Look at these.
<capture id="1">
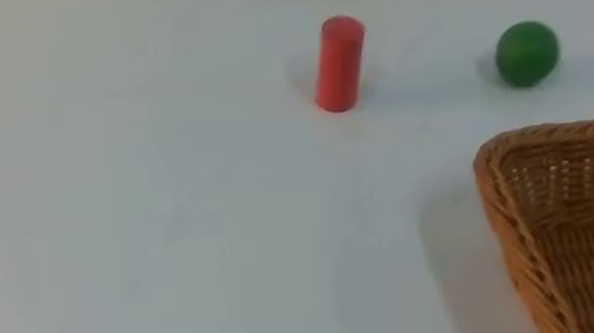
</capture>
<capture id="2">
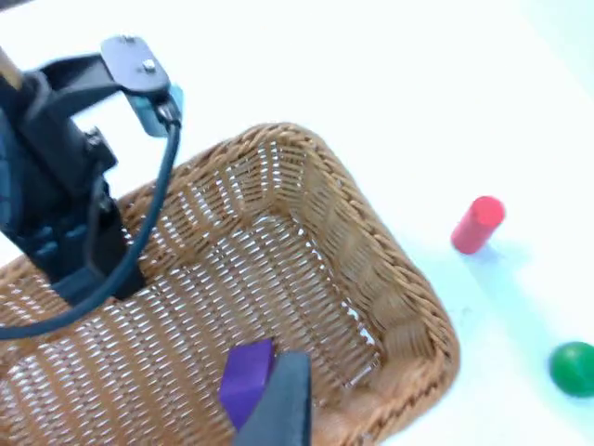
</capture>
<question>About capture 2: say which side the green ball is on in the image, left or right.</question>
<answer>right</answer>
